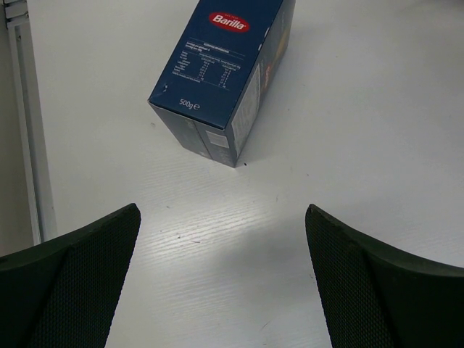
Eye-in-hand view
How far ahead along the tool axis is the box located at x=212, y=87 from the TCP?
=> Roughly 5.4 inches
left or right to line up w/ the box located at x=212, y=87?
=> Left
